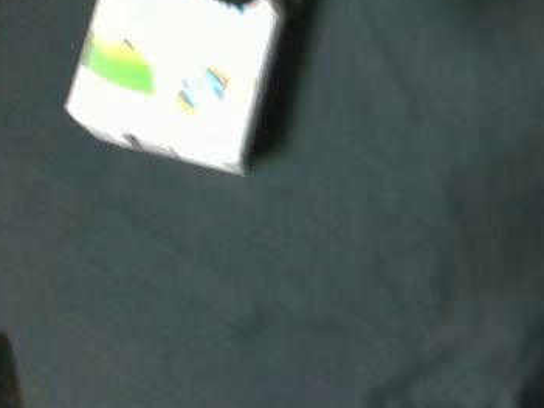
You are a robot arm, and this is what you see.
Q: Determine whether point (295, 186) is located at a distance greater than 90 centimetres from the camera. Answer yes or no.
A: no
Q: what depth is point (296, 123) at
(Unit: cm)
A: approximately 40 centimetres
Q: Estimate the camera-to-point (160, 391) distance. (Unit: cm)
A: approximately 39 centimetres
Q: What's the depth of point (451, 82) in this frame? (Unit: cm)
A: approximately 40 centimetres
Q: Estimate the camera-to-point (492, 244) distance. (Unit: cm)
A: approximately 39 centimetres
